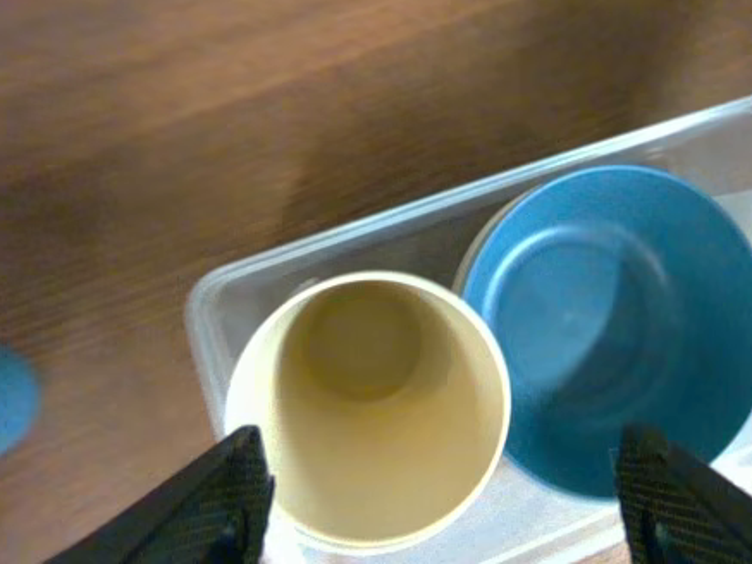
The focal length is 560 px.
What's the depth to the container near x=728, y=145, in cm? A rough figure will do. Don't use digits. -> Thirty-two centimetres
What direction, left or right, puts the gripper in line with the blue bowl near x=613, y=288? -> Right
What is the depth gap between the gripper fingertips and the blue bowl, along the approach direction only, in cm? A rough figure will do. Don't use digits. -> Twenty-three centimetres
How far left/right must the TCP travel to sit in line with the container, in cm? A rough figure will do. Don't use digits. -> Sixteen centimetres to the right
